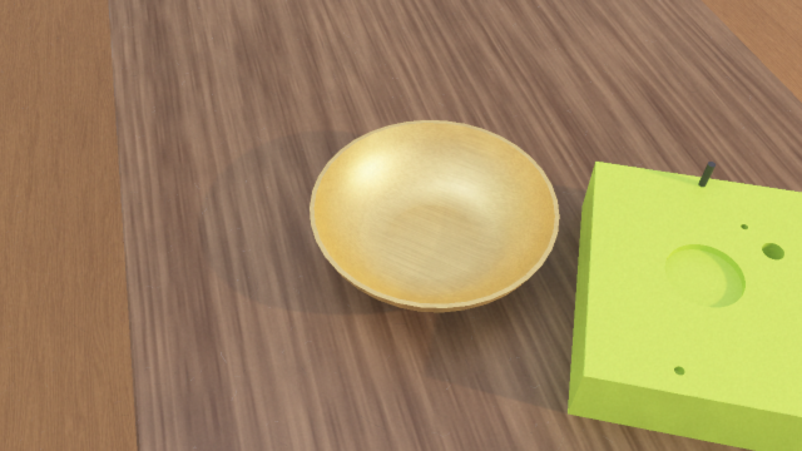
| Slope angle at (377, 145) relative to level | 64 deg |
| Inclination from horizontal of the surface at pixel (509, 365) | 0 deg |
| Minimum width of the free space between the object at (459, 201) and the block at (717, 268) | 2 cm |
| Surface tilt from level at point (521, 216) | 44 deg |
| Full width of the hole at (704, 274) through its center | 5 cm |
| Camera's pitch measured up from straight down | 40 deg |
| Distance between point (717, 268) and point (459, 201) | 19 cm |
